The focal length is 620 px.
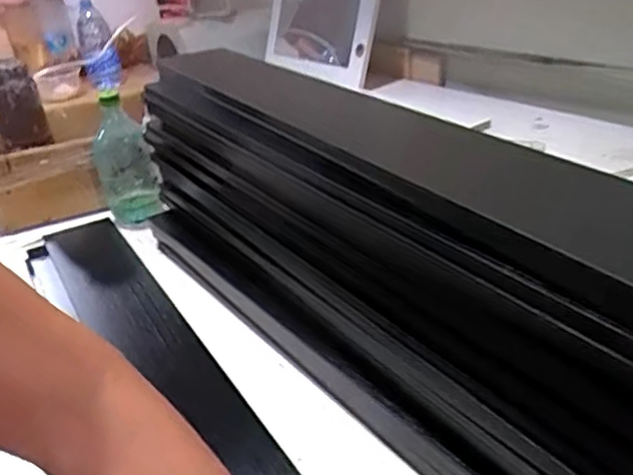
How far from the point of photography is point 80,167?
101.4 cm

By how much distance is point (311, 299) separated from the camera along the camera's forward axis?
584mm

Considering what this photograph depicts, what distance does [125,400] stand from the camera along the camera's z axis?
339mm

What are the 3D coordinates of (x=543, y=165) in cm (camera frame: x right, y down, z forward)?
(15.8, -5.0, 43.3)

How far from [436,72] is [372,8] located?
240 millimetres

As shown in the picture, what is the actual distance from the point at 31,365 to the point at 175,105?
50.0cm

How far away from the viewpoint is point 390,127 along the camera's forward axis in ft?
1.894

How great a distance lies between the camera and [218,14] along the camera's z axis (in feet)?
6.185

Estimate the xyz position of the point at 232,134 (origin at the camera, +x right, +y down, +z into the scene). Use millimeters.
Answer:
(-86, -105, 636)

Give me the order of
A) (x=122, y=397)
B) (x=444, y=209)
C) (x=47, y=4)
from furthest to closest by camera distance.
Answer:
(x=47, y=4), (x=444, y=209), (x=122, y=397)

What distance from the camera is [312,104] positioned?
68.9cm

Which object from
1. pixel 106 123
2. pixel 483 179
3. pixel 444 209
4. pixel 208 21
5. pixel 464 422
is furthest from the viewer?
pixel 208 21

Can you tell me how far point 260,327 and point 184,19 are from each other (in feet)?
4.944

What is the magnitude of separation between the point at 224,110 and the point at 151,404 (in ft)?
1.257

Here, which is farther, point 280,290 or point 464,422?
point 280,290

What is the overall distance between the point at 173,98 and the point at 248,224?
208 mm

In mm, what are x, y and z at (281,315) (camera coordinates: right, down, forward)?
(-35, 79, 632)

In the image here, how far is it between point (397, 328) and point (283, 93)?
376 mm

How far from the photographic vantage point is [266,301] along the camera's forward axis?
660mm

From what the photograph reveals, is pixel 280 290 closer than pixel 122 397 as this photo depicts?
No

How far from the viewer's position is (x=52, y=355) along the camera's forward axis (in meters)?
0.312

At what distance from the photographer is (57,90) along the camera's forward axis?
1830 mm

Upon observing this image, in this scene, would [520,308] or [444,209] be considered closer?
[520,308]
